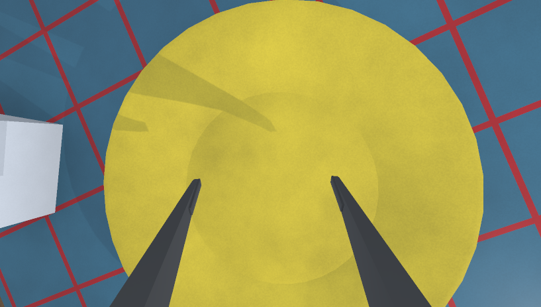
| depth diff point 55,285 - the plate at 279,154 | 0.033 meters. |
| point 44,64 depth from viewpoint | 0.182 meters. |
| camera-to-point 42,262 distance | 0.191 meters. |
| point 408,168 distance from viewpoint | 0.141 meters. |
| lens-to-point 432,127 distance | 0.133 meters. |
